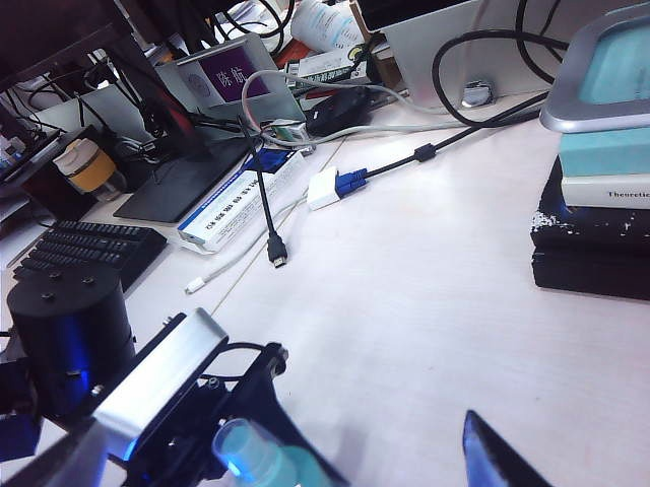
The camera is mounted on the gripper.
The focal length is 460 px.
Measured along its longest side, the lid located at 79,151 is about 8.0 cm.
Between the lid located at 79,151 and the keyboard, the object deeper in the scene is the lid.
